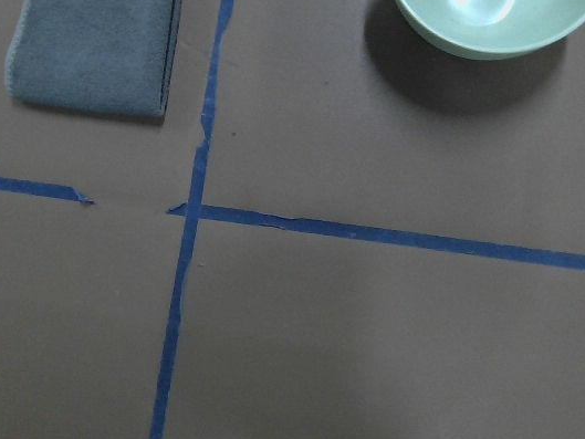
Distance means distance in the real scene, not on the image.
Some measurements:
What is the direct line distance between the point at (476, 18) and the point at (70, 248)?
32.8 cm
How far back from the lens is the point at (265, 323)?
35.4 cm
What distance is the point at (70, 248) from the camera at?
37.2 cm
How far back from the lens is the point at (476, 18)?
34.5 cm
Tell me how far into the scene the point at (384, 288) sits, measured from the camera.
34.7 cm
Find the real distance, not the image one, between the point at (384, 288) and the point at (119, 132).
21.9 cm
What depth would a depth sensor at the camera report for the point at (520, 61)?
34.5 cm
